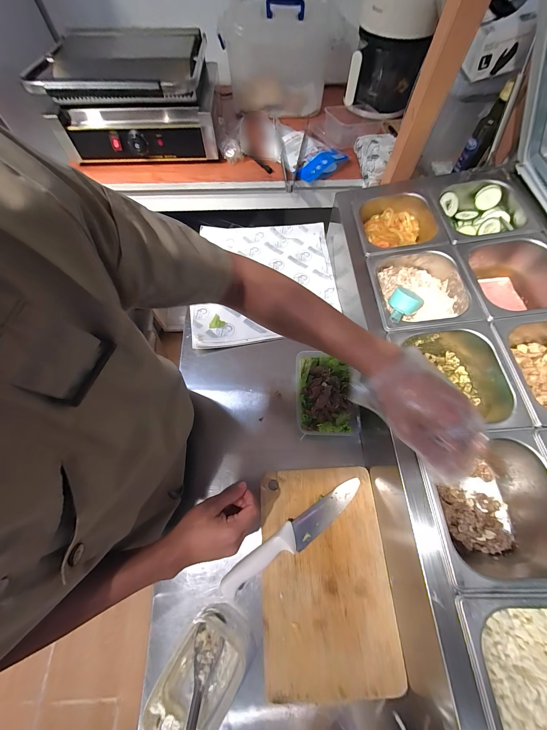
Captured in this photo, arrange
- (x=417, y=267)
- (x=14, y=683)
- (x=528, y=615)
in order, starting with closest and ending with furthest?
(x=528, y=615), (x=417, y=267), (x=14, y=683)

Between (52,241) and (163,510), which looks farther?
(163,510)

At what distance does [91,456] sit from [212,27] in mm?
1169

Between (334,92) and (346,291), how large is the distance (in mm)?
900

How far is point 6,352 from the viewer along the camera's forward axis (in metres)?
0.166

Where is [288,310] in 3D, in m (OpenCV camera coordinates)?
(0.018, -0.066, 0.320)

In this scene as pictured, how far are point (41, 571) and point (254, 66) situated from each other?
1279 millimetres

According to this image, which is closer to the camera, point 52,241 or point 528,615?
point 52,241

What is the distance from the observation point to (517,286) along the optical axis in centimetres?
54.7

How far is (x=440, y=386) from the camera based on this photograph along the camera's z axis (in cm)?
27.7

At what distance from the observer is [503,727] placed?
269 mm

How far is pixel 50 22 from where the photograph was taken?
876mm

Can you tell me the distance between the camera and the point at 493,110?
0.545 meters

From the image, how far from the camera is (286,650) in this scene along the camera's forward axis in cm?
38.9

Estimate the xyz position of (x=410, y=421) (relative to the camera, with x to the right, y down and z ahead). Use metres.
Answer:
(0.145, 0.059, 0.280)

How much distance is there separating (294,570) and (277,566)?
0.028 metres

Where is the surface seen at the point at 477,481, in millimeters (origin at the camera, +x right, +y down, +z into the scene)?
(330, 188, 426)

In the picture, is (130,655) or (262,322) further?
(130,655)

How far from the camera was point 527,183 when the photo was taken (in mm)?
544

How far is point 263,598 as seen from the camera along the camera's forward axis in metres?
0.418

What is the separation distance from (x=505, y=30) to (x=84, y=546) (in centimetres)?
105.8

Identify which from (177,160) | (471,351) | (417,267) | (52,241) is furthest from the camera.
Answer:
(177,160)

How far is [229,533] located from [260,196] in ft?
2.891
